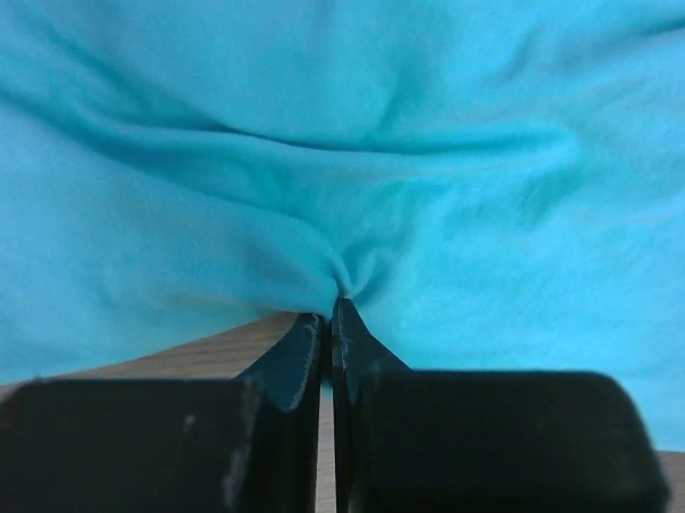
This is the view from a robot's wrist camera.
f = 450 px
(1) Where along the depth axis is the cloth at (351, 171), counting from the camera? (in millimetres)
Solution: 142 mm
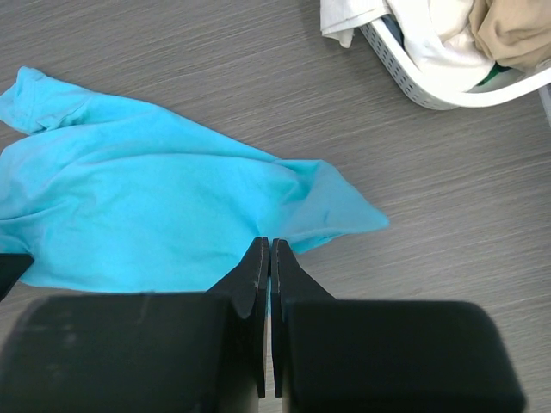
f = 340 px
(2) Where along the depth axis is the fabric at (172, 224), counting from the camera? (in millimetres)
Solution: 392 mm
